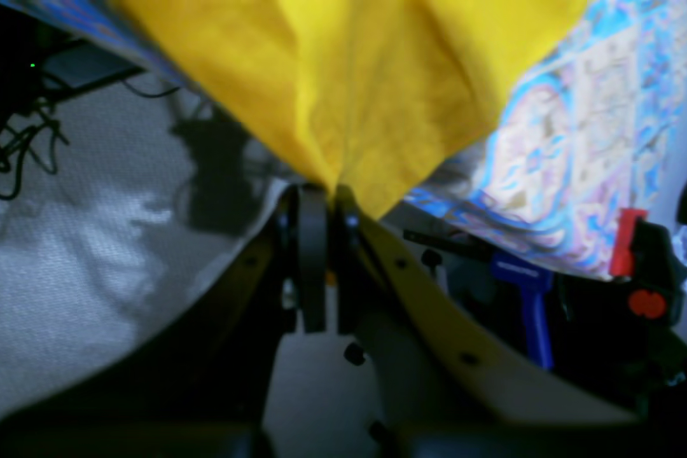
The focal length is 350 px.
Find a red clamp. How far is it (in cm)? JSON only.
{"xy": [624, 242], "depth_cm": 27.8}
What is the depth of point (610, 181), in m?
0.254
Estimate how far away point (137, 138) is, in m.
0.717
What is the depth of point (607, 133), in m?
0.236
